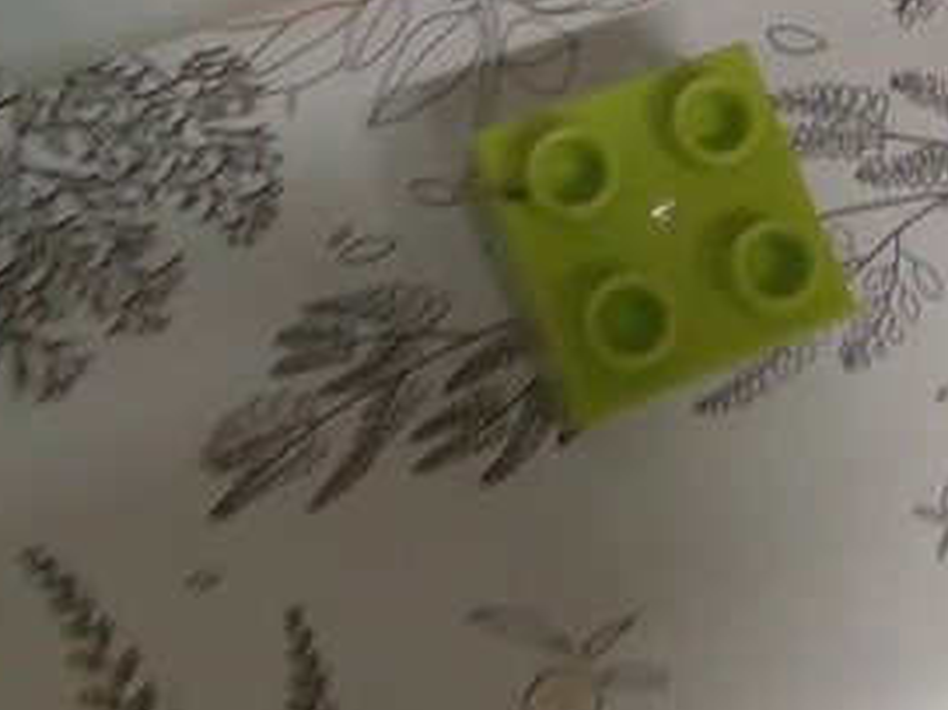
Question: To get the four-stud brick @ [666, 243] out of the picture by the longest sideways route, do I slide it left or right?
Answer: Left.

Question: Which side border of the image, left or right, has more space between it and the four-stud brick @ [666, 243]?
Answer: Left.

